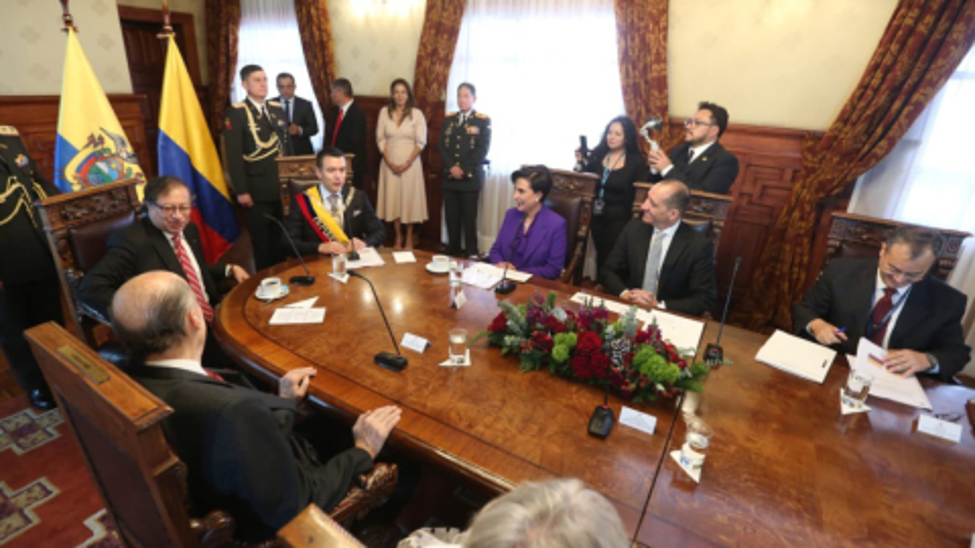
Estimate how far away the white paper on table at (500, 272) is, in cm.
234.8
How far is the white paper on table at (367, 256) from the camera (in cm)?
244.1
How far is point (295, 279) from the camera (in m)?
2.154
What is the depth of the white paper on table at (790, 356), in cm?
170.6
